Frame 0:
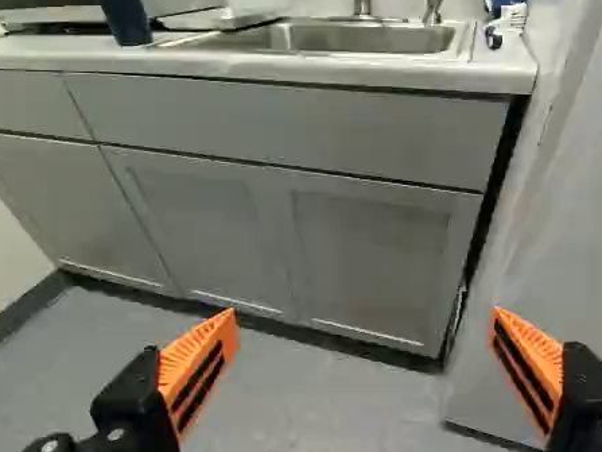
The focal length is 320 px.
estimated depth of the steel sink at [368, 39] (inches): 34
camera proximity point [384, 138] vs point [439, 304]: point [384, 138]
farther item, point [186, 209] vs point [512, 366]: point [186, 209]
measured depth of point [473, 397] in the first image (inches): 24
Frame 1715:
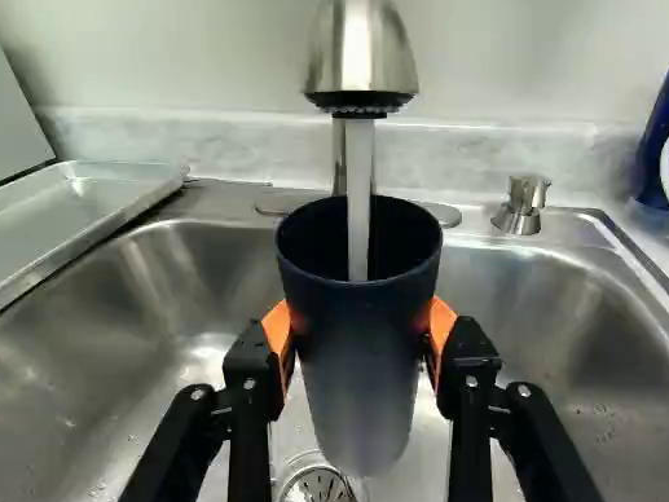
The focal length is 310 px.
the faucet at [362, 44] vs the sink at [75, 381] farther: sink
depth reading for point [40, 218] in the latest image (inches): 16
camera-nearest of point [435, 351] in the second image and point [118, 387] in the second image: point [435, 351] in the second image
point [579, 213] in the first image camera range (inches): 13
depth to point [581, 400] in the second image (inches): 11
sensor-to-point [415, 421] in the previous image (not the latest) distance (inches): 29
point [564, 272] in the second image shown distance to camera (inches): 11
